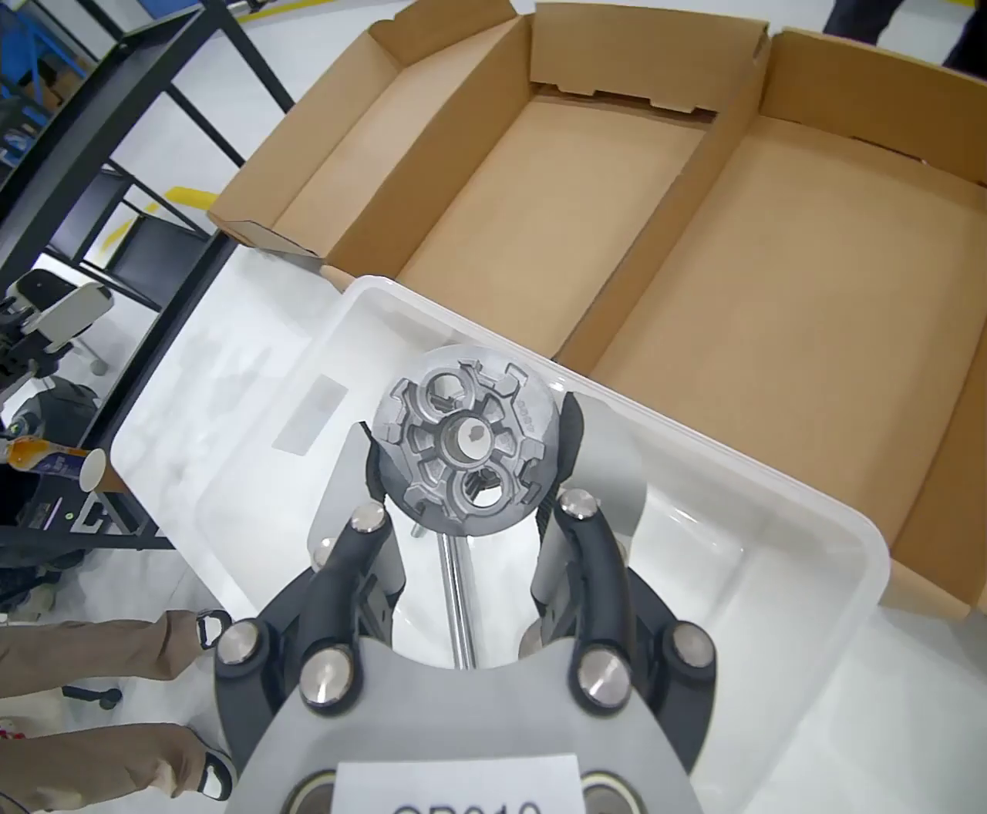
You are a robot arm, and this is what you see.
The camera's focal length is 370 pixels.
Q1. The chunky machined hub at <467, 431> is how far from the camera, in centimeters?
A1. Around 11 centimeters

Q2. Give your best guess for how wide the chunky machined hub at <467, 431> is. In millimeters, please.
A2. Around 52 millimeters

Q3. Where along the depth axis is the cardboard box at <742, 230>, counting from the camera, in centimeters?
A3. Around 27 centimeters

